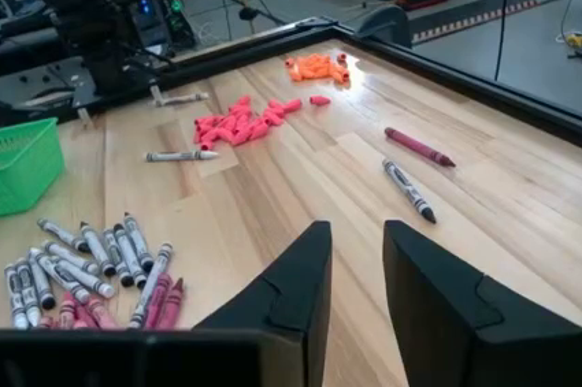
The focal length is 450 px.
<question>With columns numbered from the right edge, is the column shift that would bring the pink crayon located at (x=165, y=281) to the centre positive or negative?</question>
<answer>negative</answer>
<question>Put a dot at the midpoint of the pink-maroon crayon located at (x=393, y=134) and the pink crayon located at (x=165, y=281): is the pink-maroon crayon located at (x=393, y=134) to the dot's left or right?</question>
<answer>right</answer>
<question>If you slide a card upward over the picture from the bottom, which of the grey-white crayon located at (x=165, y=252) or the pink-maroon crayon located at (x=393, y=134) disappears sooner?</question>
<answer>the grey-white crayon</answer>
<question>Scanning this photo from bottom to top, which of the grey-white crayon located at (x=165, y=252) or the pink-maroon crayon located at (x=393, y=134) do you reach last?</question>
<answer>the pink-maroon crayon</answer>
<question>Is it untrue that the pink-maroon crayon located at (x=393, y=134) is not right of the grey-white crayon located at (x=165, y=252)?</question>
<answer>yes</answer>
